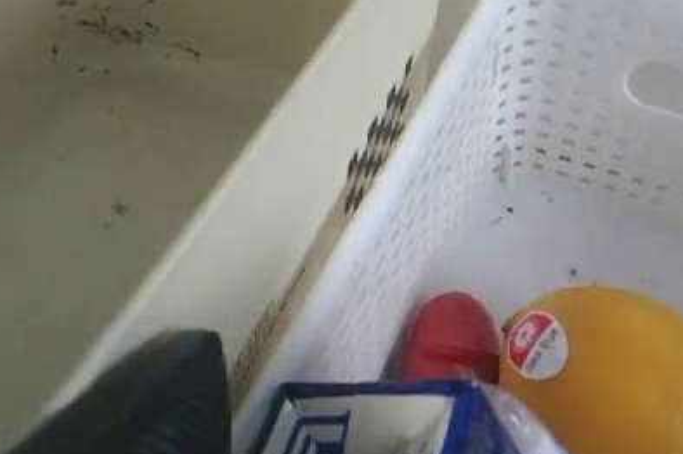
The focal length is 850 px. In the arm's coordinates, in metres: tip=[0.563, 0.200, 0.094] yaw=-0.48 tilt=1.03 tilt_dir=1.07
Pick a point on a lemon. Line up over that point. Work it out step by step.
Lemon: at (616, 369)
Where the gripper would land: (471, 439)
Error right in the picture ≈ 0.038 m
Error up in the picture ≈ 0.039 m
Picture right, in the arm's axes = (cos(yaw), sin(yaw)) = (cos(-0.48), sin(-0.48)) = (0.887, -0.462)
Picture up, in the arm's axes = (-sin(yaw), cos(yaw)) = (0.462, 0.887)
Move = error right · picture right + error up · picture up = 0.038 · (0.887, -0.462) + 0.039 · (0.462, 0.887) = (0.052, 0.017) m
Target = tip + move = (0.563, 0.200) + (0.052, 0.017) = (0.615, 0.217) m
Distance to move = √(0.052² + 0.017²) = 0.055 m
Lined up to begin with (within 0.02 m)? 0.055 ≥ 0.02, so no
